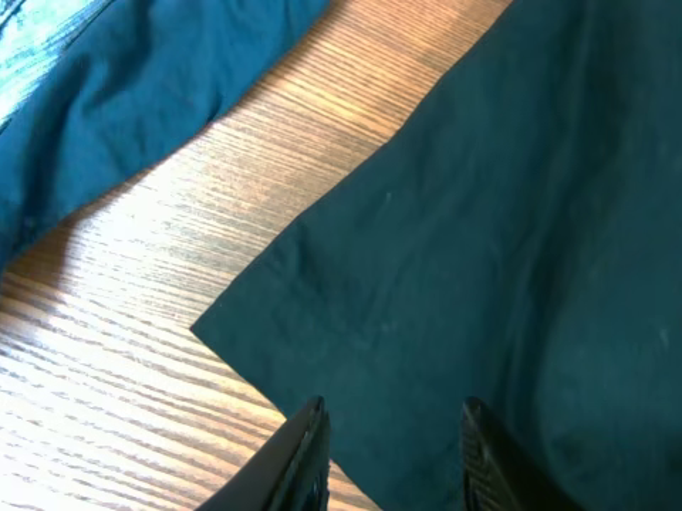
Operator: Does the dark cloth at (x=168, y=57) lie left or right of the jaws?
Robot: To reach the dark cloth at (x=168, y=57), the hand has to go left.
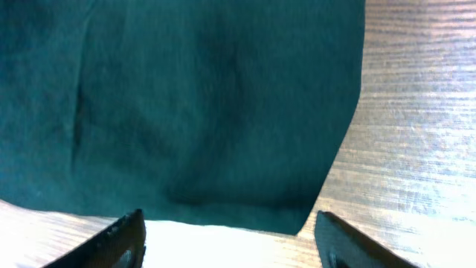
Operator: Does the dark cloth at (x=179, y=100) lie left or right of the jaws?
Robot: To reach the dark cloth at (x=179, y=100), the hand has to go left.
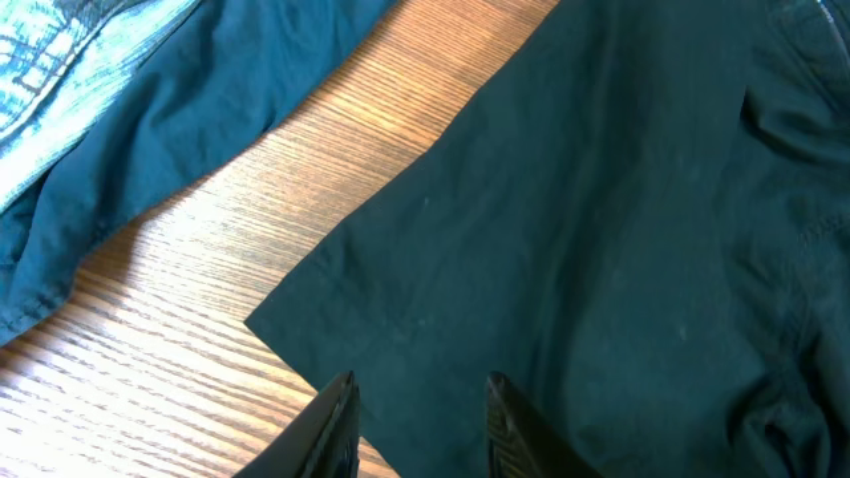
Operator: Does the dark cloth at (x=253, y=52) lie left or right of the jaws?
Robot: To reach the dark cloth at (x=253, y=52), the hand has to go left.
